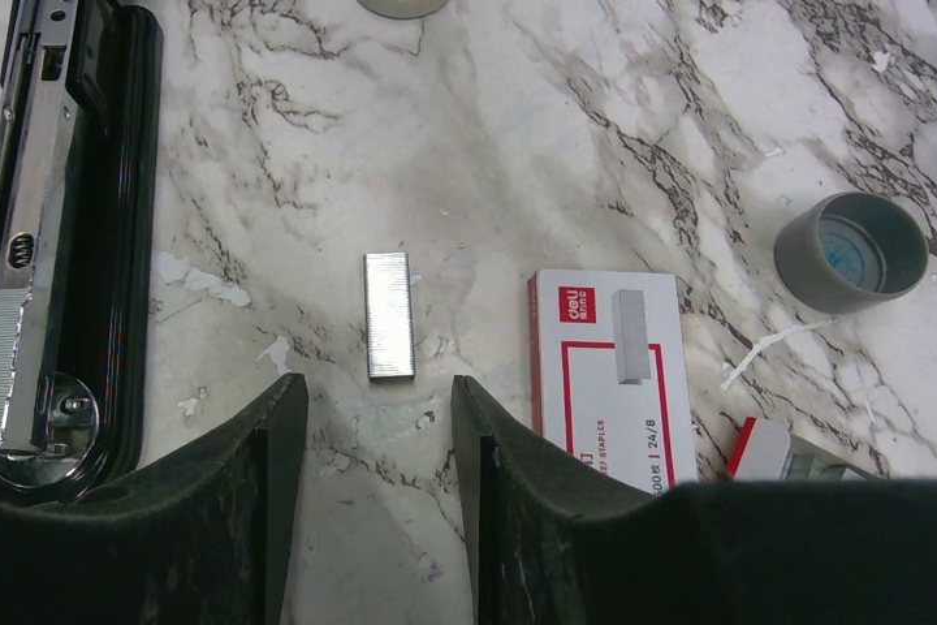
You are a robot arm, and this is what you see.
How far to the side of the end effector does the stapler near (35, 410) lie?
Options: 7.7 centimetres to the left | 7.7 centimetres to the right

7.7 centimetres to the left

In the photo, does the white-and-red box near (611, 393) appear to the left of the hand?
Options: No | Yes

No

